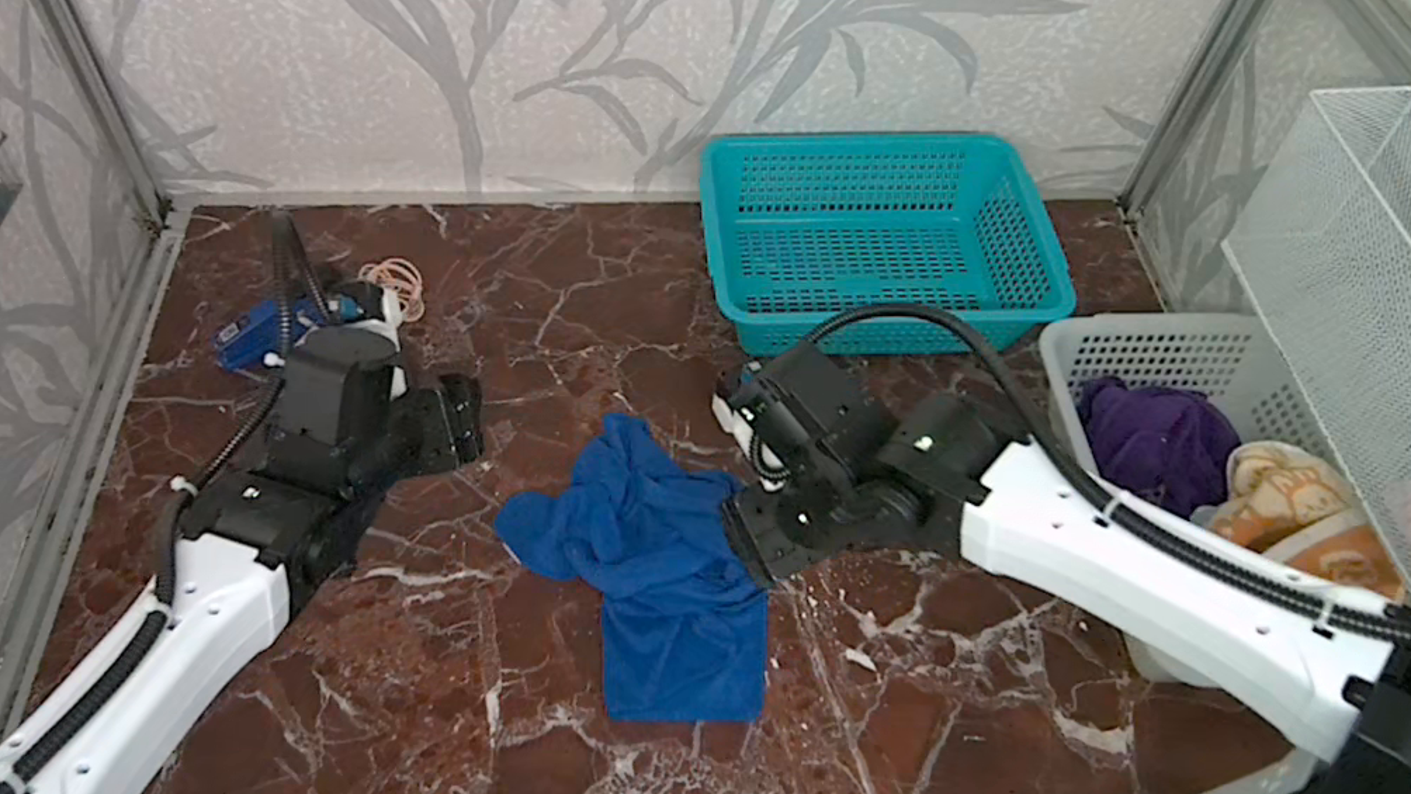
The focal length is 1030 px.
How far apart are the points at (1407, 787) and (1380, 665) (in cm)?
4.9
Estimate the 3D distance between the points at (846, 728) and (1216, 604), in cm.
45.2
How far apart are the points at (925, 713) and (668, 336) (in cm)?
44.5
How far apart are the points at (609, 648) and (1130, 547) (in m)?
0.50
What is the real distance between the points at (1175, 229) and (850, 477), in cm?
84.5
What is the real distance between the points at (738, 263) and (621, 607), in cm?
44.0
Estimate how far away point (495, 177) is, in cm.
127.5
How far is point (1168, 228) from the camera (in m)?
1.25
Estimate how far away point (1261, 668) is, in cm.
45.8
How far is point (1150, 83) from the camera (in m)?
1.17
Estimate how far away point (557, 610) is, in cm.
92.7
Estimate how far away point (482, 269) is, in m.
1.19
